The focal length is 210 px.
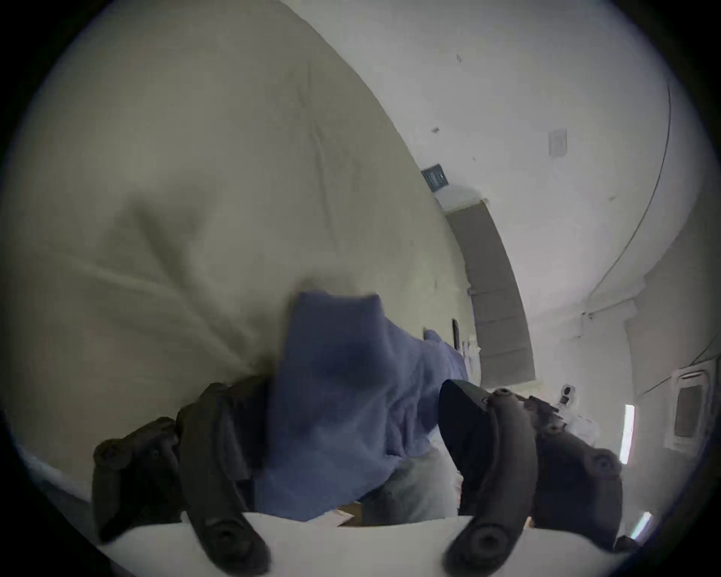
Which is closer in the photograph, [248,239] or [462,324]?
[248,239]

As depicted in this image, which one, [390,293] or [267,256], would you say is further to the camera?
[390,293]

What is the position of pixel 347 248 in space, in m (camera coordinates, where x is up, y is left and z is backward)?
(0.036, 0.012, -0.184)

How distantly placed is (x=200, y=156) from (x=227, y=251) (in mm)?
57

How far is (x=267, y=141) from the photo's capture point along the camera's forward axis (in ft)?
0.400

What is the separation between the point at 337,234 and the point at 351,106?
0.326 metres

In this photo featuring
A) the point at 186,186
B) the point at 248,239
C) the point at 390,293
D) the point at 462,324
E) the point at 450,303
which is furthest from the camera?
the point at 462,324

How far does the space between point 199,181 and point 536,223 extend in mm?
2169

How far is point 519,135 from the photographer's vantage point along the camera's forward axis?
2.583ft

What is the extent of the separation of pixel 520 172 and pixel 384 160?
1.315 metres

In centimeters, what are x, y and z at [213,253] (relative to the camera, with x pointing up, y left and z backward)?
(1.7, 6.9, -8.3)

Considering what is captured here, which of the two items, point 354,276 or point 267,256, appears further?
point 354,276

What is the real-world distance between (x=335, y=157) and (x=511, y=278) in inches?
44.25

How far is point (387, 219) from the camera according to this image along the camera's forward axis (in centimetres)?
28.8

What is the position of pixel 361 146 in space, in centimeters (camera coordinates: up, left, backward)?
(22.0, 0.0, -28.0)

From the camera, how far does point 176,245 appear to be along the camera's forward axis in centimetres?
6.7

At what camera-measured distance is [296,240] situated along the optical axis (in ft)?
0.438

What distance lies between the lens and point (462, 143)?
93.2cm

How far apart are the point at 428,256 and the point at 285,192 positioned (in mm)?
389

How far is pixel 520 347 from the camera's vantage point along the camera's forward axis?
808mm

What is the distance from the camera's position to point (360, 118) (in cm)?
32.8

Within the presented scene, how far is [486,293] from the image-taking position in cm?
98.7

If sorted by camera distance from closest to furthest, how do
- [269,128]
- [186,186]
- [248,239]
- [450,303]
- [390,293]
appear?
[186,186] → [248,239] → [269,128] → [390,293] → [450,303]
